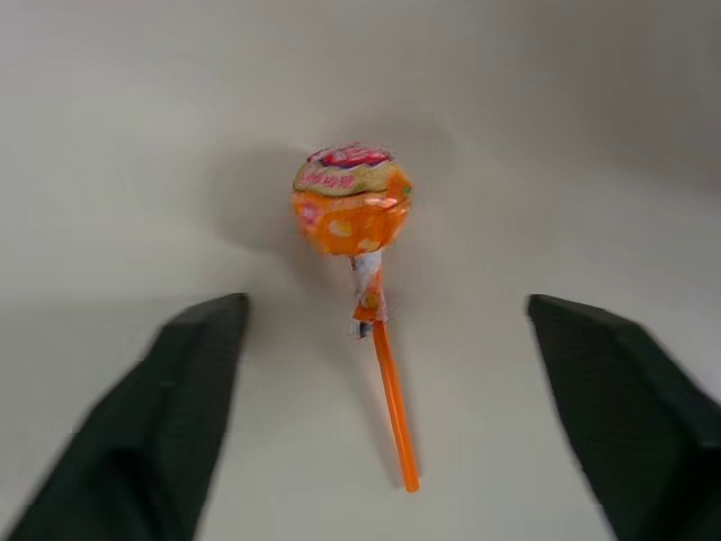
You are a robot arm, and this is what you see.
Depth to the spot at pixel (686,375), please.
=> 6.5 cm
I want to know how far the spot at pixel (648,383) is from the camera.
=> 6.4 cm
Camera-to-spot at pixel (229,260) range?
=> 10.5 cm
